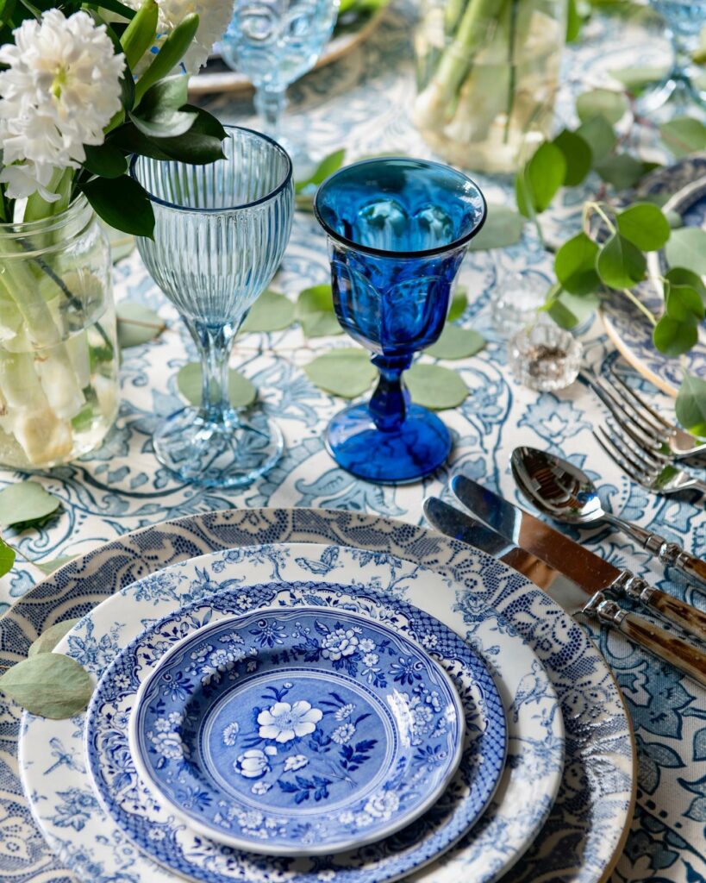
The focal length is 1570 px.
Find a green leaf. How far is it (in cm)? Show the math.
Pixel: (169, 53)
Edges: (135, 100), (196, 15)
Size in pixels = sqrt((196 - 135)^2 + (100 - 15)^2) = 105 px
True size: about 5.1 cm
Distance from the camera = focal length * true size / size in pixels = 1570 * 5.1 / 105 = 76.3 cm
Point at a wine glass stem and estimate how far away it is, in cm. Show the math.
Pixel: (215, 367)
Edges: (213, 326), (215, 421)
Size in pixels = sqrt((215 - 213)^2 + (421 - 326)^2) = 95 px
True size: about 5.6 cm
Distance from the camera = focal length * true size / size in pixels = 1570 * 5.6 / 95 = 92.5 cm
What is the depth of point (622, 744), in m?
0.731
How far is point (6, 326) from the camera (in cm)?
84.3
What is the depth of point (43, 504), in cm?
88.3
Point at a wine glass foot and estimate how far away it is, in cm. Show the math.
Pixel: (218, 447)
Edges: (153, 444), (284, 449)
Size in pixels = sqrt((284 - 153)^2 + (449 - 444)^2) = 131 px
True size: about 7.7 cm
Distance from the camera = focal length * true size / size in pixels = 1570 * 7.7 / 131 = 92.3 cm
